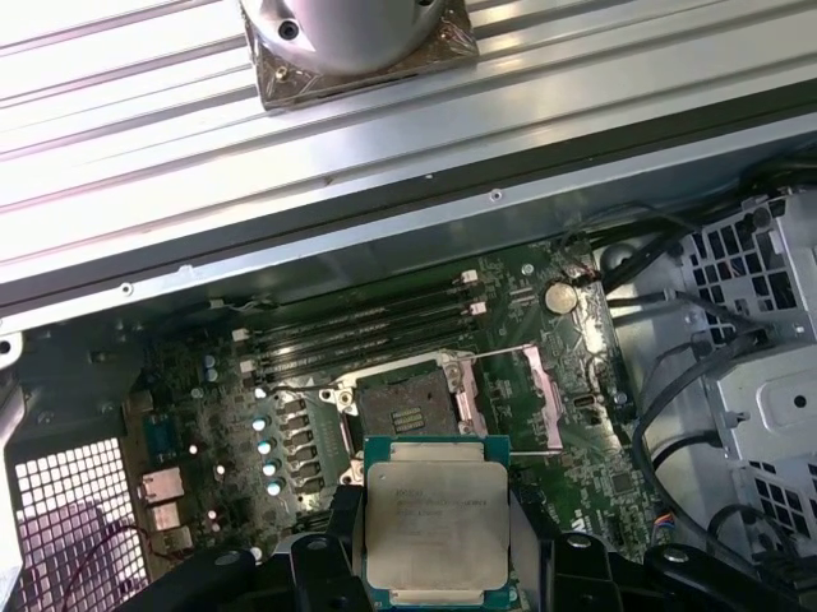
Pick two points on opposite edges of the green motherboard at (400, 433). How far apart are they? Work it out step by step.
True size ≈ 28.5 cm
Edges: (179, 472), (631, 393)
Apparent size = √((631 − 179)² + (472 − 393)²) = 459 px
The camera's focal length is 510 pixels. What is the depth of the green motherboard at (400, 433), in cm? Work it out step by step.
Distance from the camera = focal length × true size ÷ apparent size = 510 × 28.5 ÷ 459 = 31.7 cm
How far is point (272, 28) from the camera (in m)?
0.33
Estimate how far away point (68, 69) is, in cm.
35.7
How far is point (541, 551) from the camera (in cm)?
11.3
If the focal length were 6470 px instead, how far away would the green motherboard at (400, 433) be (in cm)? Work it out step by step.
Distance from the camera = focal length × true size ÷ apparent size = 6470 × 28.5 ÷ 459 = 401.7 cm
